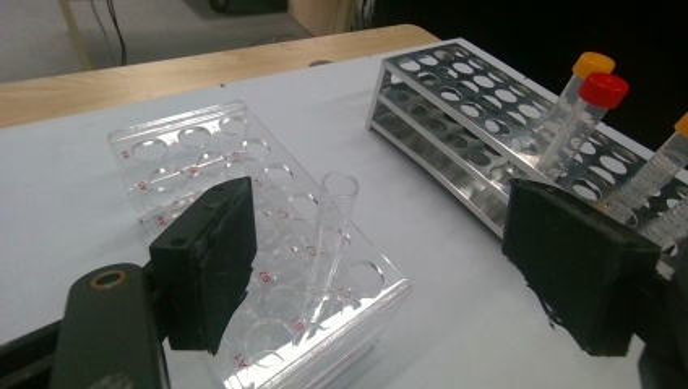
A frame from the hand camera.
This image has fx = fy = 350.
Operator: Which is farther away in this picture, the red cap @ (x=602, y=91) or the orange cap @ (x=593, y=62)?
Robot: The orange cap.
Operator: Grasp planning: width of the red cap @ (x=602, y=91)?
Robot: Approximately 2.1 centimetres.
